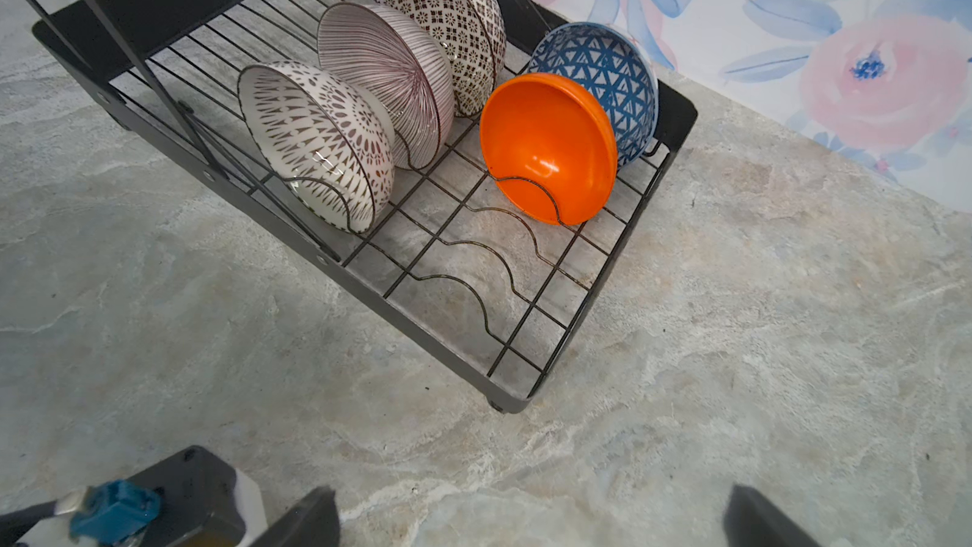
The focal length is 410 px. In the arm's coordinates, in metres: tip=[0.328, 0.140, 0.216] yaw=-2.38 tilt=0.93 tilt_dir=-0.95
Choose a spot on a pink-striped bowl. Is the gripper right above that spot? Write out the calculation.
Pink-striped bowl: at (376, 49)
Spot straight below the gripper: (475, 496)
Offset right in the image ≈ -0.097 m
Offset up in the image ≈ 0.300 m
Image right, in the arm's axes = (cos(yaw), sin(yaw)) = (cos(-2.38), sin(-2.38)) = (-0.724, -0.690)
Image up, in the arm's axes = (-sin(yaw), cos(yaw)) = (0.690, -0.724)
Move = offset right × image right + offset up × image up = -0.097 × (-0.724, -0.690) + 0.300 × (0.690, -0.724) = (0.277, -0.150) m
Goal = tip + move = (0.328, 0.140) + (0.277, -0.150) = (0.605, -0.010) m
Distance to move = √(0.277² + (-0.150)²) = 0.315 m
Lined up (within 0.02 m)? 0.315 ≥ 0.02, so no
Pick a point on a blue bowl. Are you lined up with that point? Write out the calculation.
Blue bowl: at (583, 52)
Spot straight below the gripper: (475, 496)
Offset right in the image ≈ 0.061 m
Offset up in the image ≈ 0.282 m
Image right, in the arm's axes = (cos(yaw), sin(yaw)) = (cos(-2.38), sin(-2.38)) = (-0.724, -0.690)
Image up, in the arm's axes = (-sin(yaw), cos(yaw)) = (0.690, -0.724)
Move = offset right × image right + offset up × image up = 0.061 × (-0.724, -0.690) + 0.282 × (0.690, -0.724) = (0.150, -0.246) m
Goal = tip + move = (0.328, 0.140) + (0.150, -0.246) = (0.478, -0.106) m
Distance to move = √(0.150² + (-0.246)²) = 0.288 m
Lined up (within 0.02 m)? 0.288 ≥ 0.02, so no
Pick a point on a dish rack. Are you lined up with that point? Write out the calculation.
Dish rack: at (486, 281)
Spot straight below the gripper: (475, 496)
Offset right in the image ≈ 0.000 m
Offset up in the image ≈ 0.144 m
Image right, in the arm's axes = (cos(yaw), sin(yaw)) = (cos(-2.38), sin(-2.38)) = (-0.724, -0.690)
Image up, in the arm's axes = (-sin(yaw), cos(yaw)) = (0.690, -0.724)
Move = offset right × image right + offset up × image up = 0.000 × (-0.724, -0.690) + 0.144 × (0.690, -0.724) = (0.099, -0.104) m
Goal = tip + move = (0.328, 0.140) + (0.099, -0.104) = (0.427, 0.036) m
Distance to move = √(0.099² + (-0.104)²) = 0.144 m
Lined up (within 0.02 m)? 0.144 ≥ 0.02, so no
